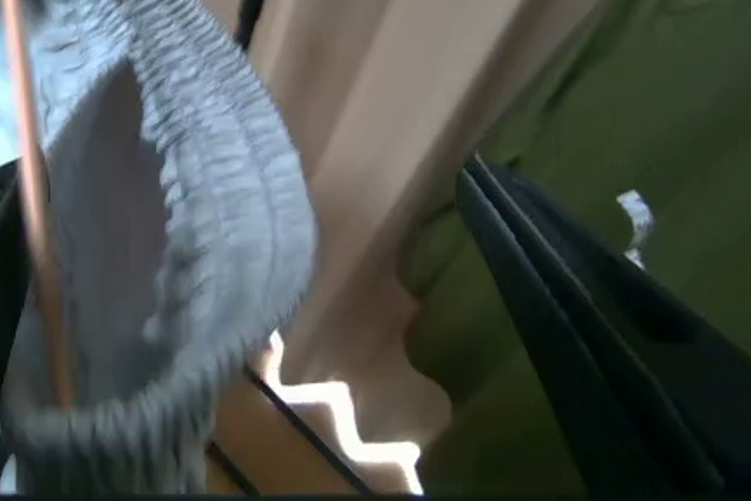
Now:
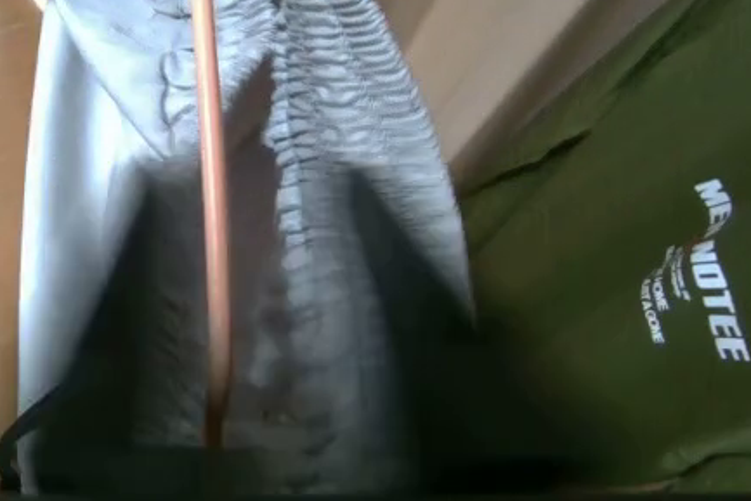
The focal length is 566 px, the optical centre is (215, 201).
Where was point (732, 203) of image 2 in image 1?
[650, 211]
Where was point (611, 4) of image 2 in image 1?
[526, 34]
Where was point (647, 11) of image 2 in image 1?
[560, 38]
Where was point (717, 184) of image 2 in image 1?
[634, 194]
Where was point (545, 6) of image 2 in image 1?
[466, 41]
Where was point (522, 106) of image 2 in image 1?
[462, 134]
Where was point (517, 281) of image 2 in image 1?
[477, 304]
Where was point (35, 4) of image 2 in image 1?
hidden
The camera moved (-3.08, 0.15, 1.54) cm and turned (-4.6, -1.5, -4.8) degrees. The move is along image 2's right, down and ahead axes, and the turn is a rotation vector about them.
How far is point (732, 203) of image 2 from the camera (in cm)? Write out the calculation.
Same point in image 1: (650, 211)
Lens distortion: too large to triangulate
Depth by eye: about 40.1 cm
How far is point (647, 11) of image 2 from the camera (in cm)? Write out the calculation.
Same point in image 1: (560, 38)
Lens distortion: too large to triangulate
Depth by eye: about 52.2 cm
